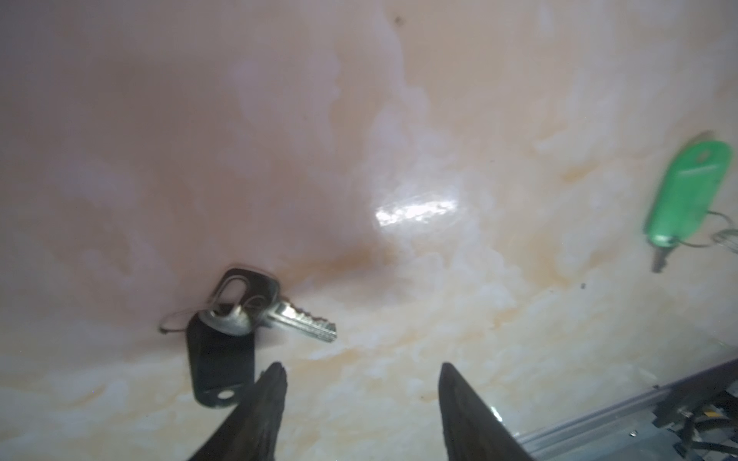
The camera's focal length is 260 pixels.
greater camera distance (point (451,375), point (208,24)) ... Point (451,375)
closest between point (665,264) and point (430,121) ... Point (430,121)
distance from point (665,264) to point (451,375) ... 6.6 inches
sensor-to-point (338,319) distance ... 4.2 inches
